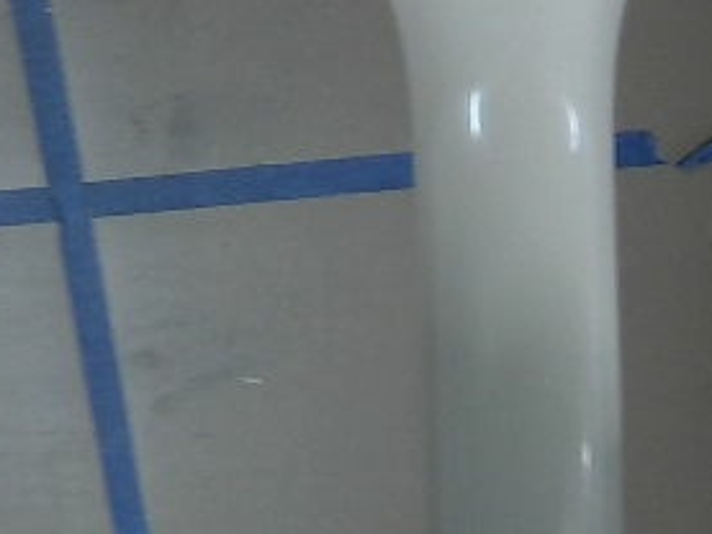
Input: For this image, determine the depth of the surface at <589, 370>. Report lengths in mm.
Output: 135mm.
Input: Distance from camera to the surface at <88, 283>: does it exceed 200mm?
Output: Yes.
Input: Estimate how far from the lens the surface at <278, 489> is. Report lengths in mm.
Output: 346mm.
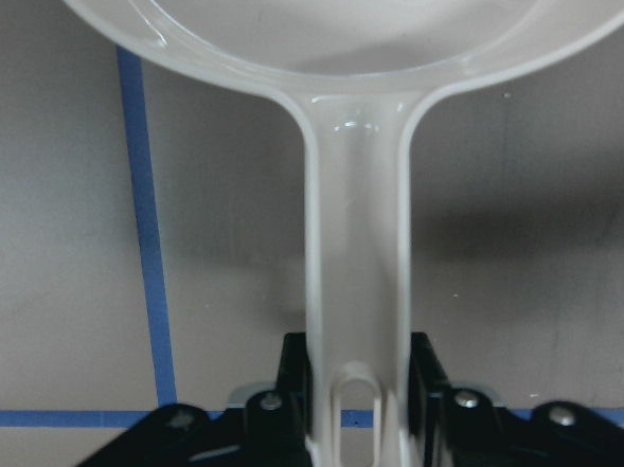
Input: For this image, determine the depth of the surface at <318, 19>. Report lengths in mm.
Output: 191mm.
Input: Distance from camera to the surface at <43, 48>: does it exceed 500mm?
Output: No.
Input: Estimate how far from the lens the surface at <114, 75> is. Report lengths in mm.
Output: 214mm.
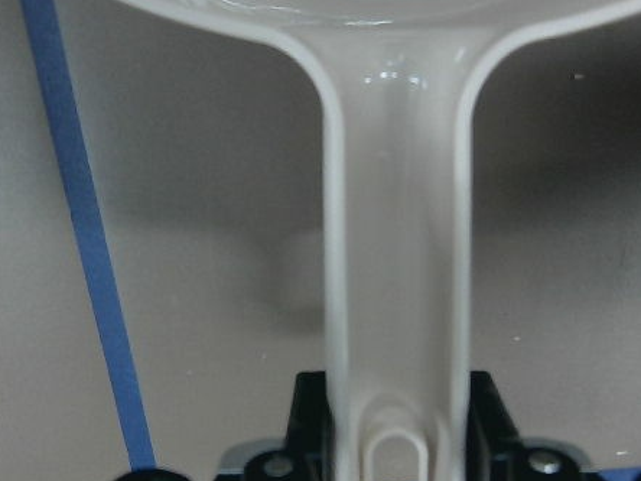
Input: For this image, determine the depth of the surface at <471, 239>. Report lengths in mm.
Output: 222mm.
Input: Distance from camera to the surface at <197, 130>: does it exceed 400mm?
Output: No.
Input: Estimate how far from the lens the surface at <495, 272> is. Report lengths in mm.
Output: 225mm.
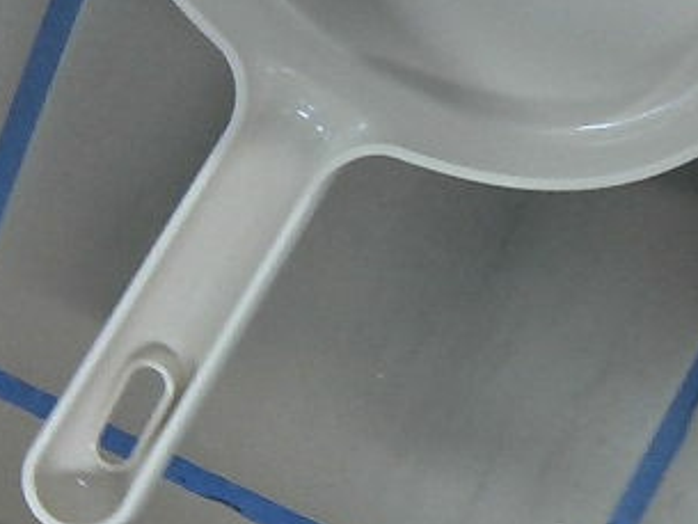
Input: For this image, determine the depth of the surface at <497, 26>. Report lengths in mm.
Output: 346mm.
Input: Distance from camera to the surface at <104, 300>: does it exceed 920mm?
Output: No.
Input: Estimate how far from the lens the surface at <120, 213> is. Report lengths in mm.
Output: 383mm.
